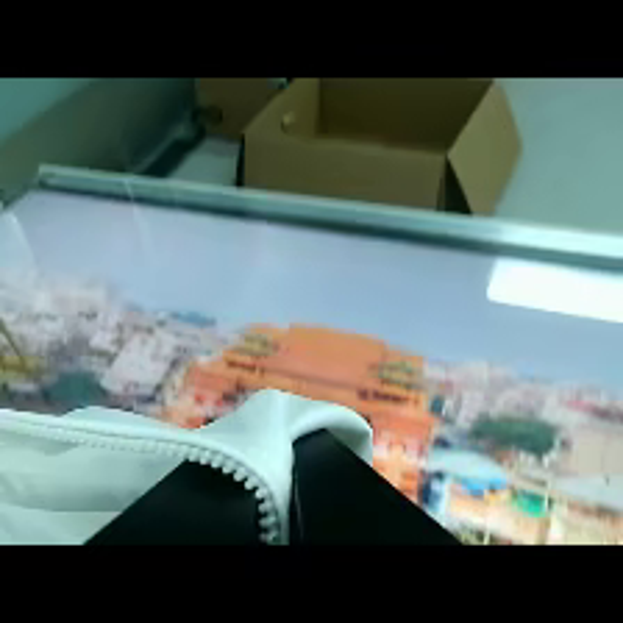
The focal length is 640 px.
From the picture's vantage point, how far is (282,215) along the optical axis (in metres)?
0.971

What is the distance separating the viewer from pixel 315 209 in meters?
0.952
